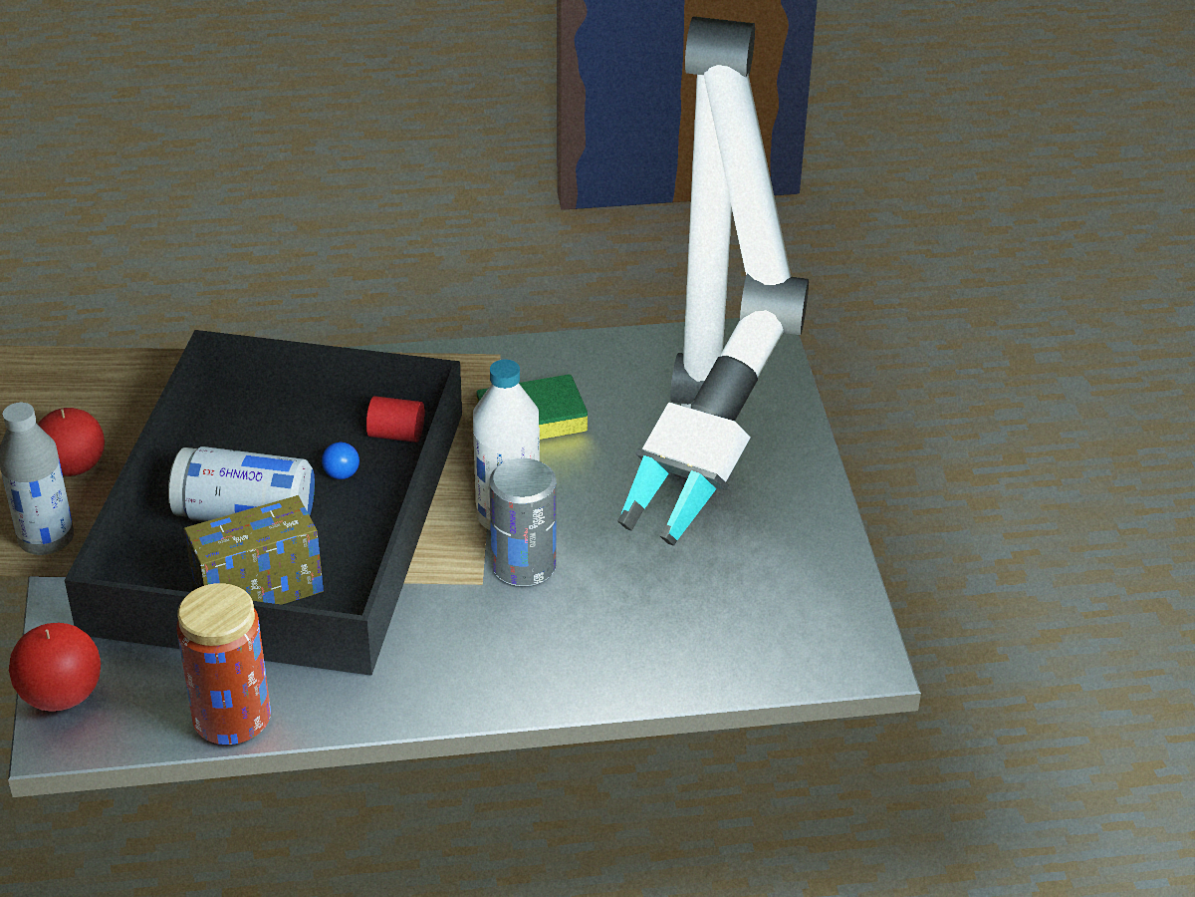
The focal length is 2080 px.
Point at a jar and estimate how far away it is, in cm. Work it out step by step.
Location: (223, 664)
Edges: (183, 669), (263, 658)
Size in pixels = sqrt((263 - 183)^2 + (669 - 658)^2) = 81 px
Real size: about 7.2 cm
Distance = focal length * real size / size in pixels = 2080 * 7.2 / 81 = 184.9 cm
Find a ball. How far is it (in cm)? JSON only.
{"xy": [340, 460], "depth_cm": 220.1}
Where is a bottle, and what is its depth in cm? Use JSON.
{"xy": [34, 483], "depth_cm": 207.7}
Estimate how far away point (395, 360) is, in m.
2.274
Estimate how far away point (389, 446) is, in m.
2.270
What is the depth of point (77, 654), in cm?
194.5
